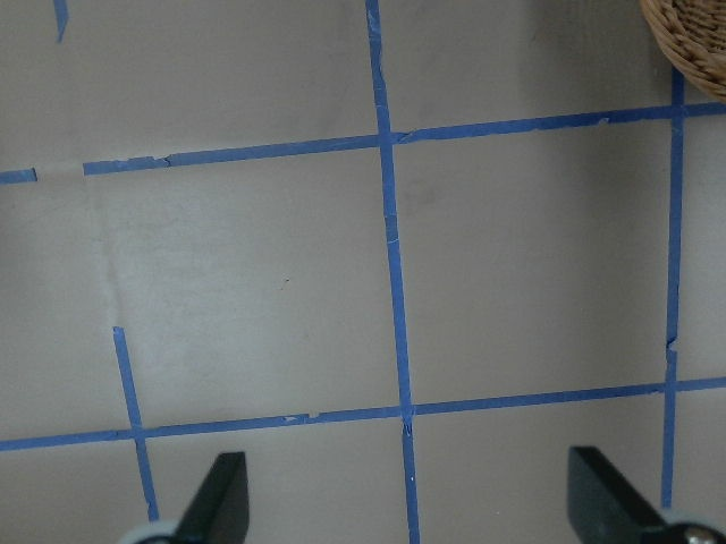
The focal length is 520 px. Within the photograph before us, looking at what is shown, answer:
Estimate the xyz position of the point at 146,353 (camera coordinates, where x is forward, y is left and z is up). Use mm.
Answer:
(464, 198, -75)

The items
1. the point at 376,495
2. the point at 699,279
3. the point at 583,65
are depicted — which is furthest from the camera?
the point at 376,495

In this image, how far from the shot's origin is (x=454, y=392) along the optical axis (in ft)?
1.55

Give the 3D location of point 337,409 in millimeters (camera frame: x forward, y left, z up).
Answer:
(476, 29, -129)

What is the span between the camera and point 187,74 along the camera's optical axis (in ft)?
1.37

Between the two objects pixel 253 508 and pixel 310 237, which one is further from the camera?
pixel 253 508

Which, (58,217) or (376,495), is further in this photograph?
(376,495)

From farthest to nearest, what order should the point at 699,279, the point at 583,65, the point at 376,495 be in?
1. the point at 376,495
2. the point at 699,279
3. the point at 583,65

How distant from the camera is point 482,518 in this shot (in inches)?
19.69

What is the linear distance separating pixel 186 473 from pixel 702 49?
1.822ft

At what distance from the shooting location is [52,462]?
0.49 metres

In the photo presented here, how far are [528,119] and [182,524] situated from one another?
397 mm

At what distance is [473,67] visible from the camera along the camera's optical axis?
0.42 meters

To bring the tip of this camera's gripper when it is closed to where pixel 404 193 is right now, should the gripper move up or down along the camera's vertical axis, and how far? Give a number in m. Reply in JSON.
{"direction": "up", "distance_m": 0.123}

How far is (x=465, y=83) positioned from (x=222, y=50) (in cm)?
19.4

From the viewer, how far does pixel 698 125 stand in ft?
1.40

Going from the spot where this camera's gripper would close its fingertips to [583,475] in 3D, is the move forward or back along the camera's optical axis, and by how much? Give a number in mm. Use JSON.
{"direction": "back", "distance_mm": 25}

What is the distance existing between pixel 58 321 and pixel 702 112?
0.57 m

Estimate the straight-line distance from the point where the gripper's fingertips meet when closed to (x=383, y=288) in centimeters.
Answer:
29.7

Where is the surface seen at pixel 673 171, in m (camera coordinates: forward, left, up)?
(0.434, -0.252, 0.080)

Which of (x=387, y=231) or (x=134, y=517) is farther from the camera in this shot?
(x=134, y=517)

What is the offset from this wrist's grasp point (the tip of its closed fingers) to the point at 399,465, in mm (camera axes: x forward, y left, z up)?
(328, -17, -123)

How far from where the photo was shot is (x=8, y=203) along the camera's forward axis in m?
0.44

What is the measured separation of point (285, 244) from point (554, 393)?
0.28 m

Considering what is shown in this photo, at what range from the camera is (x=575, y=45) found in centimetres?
41.4

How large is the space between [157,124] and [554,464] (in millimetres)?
461

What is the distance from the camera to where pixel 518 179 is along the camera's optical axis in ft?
1.43
